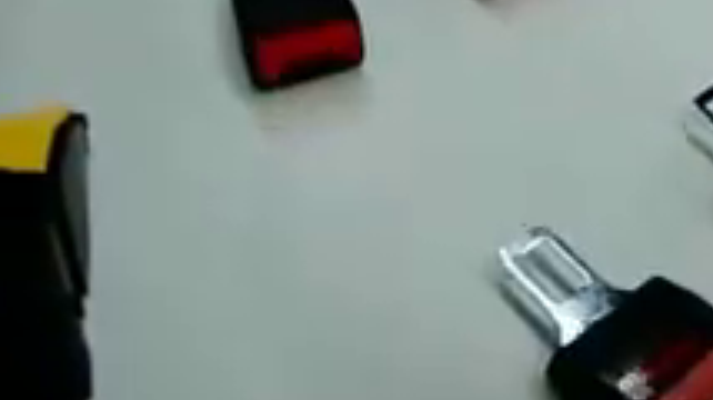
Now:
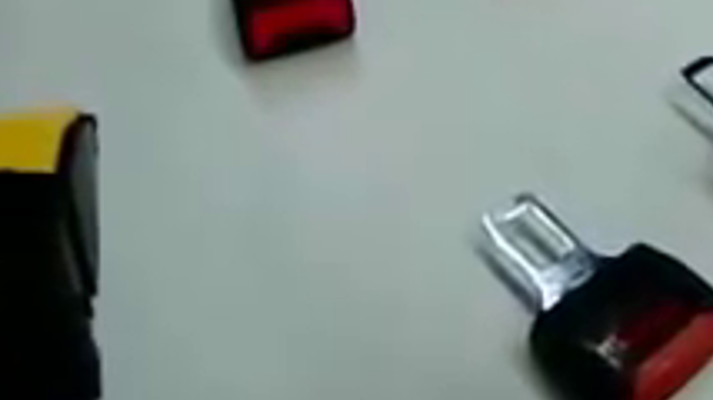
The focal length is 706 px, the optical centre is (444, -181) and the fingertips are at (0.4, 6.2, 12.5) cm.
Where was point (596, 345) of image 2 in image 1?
[615, 380]
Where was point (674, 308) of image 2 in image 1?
[692, 341]
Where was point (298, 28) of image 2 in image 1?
[307, 56]
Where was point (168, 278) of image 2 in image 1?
[174, 302]
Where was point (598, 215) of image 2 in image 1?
[613, 247]
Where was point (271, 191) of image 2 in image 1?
[281, 221]
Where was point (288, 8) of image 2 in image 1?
[296, 35]
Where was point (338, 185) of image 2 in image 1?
[349, 215]
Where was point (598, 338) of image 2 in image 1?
[617, 373]
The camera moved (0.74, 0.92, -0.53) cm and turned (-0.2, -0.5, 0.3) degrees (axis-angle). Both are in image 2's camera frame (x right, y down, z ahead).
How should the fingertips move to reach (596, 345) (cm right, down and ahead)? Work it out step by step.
Match in image 1: (615, 380)
Lens distortion: too large to triangulate
Depth ≈ 15.0 cm
Right of the camera ≈ 4.2 cm
Down from the camera ≈ 14.4 cm
From the fingertips = (right, down, depth) − fingertips = (4.2, 14.4, 15.0) − (0.4, 6.2, 12.5) = (3.8, 8.2, 2.5) cm
Between the fingers? no
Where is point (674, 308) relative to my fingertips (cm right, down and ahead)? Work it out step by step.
Match in image 1: (692, 341)
Lens distortion: too large to triangulate
Depth ≈ 15.6 cm
Right of the camera ≈ 6.5 cm
Down from the camera ≈ 13.8 cm
From the fingertips = (right, down, depth) − fingertips = (6.5, 13.8, 15.6) − (0.4, 6.2, 12.5) = (6.1, 7.6, 3.1) cm
Between the fingers? no
